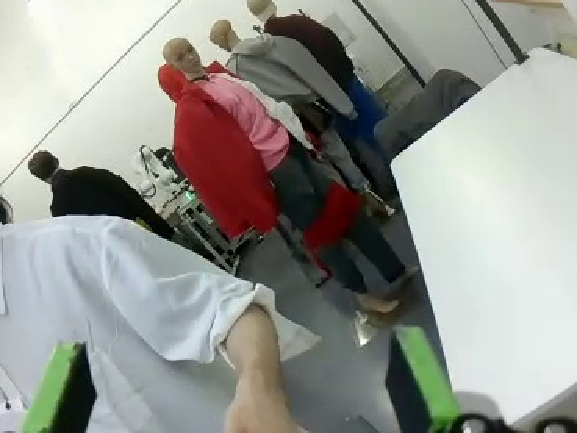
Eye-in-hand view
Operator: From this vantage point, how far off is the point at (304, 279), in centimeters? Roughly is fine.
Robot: It's about 379 cm away.
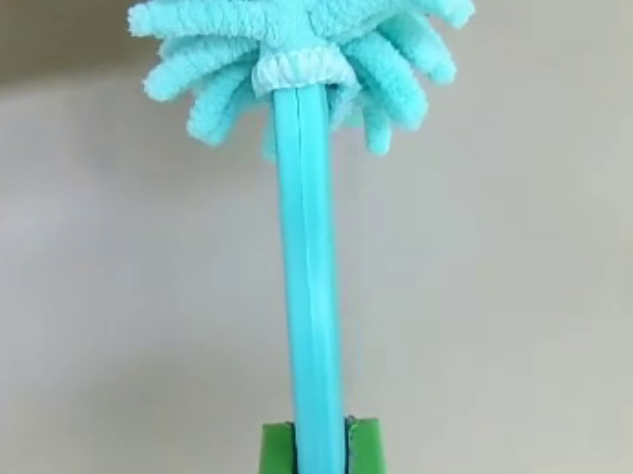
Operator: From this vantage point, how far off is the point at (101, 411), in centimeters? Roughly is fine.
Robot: It's about 32 cm away.
